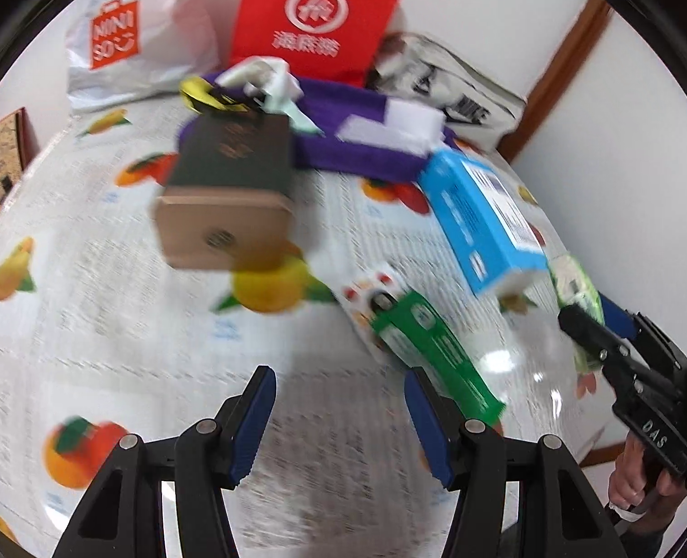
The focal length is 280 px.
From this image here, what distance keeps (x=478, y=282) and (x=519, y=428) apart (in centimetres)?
13.9

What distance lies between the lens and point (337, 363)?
0.544ft

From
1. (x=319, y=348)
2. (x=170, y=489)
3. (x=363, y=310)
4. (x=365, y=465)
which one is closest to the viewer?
(x=170, y=489)

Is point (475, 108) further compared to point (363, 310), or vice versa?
point (475, 108)

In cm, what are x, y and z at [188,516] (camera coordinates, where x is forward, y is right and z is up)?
(3.6, -3.4, -5.0)

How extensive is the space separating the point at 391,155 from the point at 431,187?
0.059 meters

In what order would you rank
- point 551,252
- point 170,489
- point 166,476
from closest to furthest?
point 166,476 → point 170,489 → point 551,252

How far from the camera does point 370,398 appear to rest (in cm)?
16.0

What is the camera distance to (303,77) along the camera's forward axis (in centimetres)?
33.9

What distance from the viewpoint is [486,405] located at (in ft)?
0.567

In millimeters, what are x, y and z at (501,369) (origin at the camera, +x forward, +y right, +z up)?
(205, 138, -76)

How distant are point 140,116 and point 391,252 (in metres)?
0.362

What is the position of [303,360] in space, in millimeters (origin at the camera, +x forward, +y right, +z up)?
(160, -24, -49)

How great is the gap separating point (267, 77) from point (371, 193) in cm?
19.0

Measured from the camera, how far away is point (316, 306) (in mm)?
183

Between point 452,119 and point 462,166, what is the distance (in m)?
0.275

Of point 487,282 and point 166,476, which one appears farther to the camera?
point 487,282

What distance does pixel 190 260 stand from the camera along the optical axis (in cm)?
15.9

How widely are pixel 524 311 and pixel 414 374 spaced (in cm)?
23.0

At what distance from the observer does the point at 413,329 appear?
0.181 meters

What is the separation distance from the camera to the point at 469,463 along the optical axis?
59mm

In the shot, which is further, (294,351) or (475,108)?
(475,108)

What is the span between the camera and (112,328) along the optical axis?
0.126 metres
